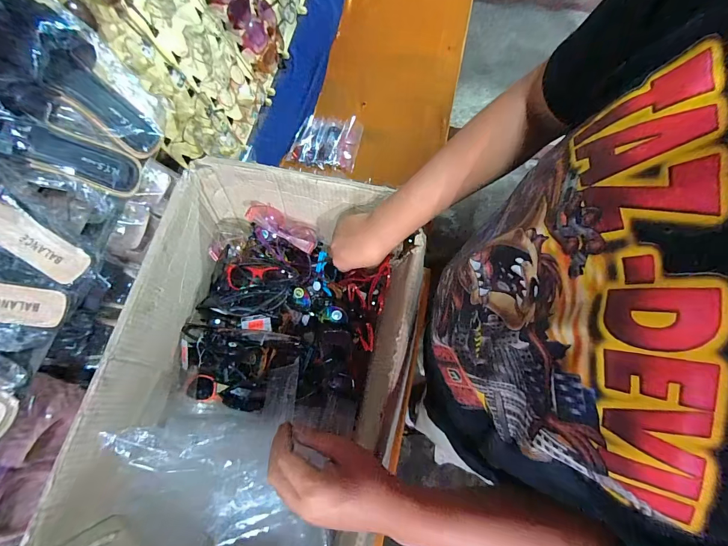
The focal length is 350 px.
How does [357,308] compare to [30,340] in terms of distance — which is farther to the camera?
[357,308]

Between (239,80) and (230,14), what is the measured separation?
0.134 metres

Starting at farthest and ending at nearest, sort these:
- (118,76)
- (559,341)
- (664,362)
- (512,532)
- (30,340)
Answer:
(118,76) → (30,340) → (512,532) → (559,341) → (664,362)

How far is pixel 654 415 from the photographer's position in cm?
17.4

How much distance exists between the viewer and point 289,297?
0.610m

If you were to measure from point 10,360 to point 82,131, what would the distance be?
29.7cm

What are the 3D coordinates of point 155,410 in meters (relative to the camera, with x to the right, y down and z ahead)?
(-0.327, 0.215, 0.546)

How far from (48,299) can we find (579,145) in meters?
0.576

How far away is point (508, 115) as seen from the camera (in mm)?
413

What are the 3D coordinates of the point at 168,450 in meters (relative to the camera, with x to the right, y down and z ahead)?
(-0.267, 0.241, 0.475)

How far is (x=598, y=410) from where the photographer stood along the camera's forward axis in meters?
0.201

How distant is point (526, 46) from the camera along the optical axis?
1808 millimetres

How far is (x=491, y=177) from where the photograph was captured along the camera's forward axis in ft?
1.470

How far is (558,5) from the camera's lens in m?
1.898

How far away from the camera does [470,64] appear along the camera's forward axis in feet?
5.693

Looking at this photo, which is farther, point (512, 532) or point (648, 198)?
point (512, 532)

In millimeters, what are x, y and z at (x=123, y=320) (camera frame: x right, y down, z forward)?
(-311, 61, 451)

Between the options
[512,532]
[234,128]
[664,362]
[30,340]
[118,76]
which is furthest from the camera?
[234,128]

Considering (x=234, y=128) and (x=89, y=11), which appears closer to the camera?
(x=89, y=11)

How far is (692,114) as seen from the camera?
0.169m

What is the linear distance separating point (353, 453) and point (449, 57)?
1117mm

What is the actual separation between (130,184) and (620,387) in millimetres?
593

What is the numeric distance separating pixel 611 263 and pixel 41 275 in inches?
22.73
